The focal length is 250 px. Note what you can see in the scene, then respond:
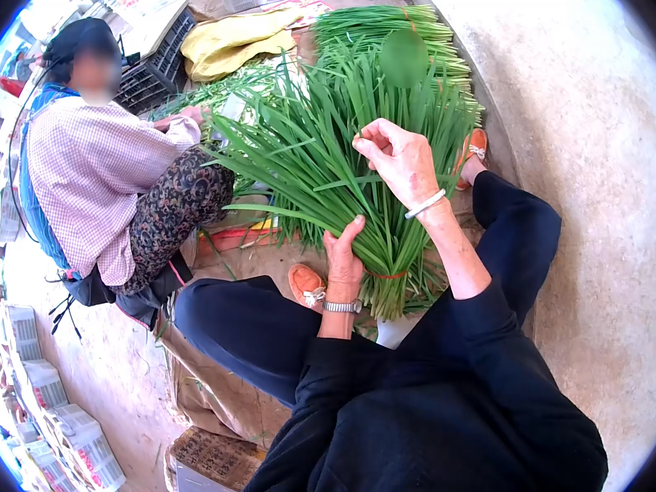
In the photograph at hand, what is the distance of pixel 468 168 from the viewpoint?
2.072 ft

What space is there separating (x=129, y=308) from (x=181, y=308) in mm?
490

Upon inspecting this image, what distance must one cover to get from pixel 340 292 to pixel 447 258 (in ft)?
0.588

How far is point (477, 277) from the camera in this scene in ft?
0.878

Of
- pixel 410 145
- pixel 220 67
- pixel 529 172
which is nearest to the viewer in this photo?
pixel 410 145

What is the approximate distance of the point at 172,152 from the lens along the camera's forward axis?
458mm

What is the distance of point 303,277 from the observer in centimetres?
72.1

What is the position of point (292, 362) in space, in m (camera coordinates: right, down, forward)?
(-0.055, 0.183, 0.362)

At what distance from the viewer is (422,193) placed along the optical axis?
0.258 metres

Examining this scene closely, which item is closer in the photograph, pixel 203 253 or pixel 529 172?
pixel 529 172

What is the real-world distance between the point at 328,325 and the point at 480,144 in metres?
0.741

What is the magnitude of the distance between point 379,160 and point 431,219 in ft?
0.296

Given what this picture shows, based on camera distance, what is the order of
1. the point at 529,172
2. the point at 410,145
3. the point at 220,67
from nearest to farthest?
1. the point at 410,145
2. the point at 529,172
3. the point at 220,67

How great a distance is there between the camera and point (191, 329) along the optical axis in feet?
1.009

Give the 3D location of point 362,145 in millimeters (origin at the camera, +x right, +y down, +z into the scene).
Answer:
(44, -125, 292)

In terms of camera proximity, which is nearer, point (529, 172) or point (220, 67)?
point (529, 172)

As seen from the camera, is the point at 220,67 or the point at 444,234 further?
the point at 220,67

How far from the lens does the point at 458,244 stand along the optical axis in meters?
0.264

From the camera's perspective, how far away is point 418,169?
257mm

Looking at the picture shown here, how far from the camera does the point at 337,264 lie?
1.288 ft

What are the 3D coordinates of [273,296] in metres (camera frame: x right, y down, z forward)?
(-0.085, 0.079, 0.382)

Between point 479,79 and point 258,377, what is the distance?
1.034 meters

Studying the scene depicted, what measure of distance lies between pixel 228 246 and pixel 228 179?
40.9cm
